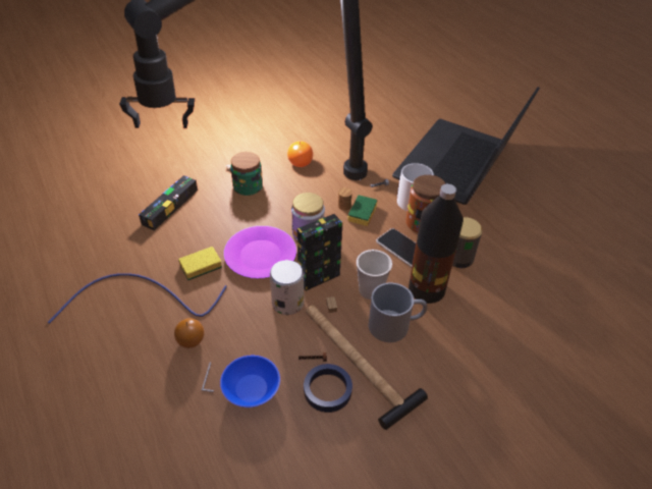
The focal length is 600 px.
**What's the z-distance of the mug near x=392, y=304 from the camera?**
1.36 m

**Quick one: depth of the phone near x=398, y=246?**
1.52 m

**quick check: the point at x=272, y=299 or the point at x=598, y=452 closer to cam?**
the point at x=598, y=452

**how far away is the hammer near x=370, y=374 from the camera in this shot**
1.24 m

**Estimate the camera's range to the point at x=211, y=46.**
2.23 m

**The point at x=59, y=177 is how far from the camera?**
1.69 m

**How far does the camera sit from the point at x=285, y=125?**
1.88 m

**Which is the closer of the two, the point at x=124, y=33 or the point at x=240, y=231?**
the point at x=240, y=231

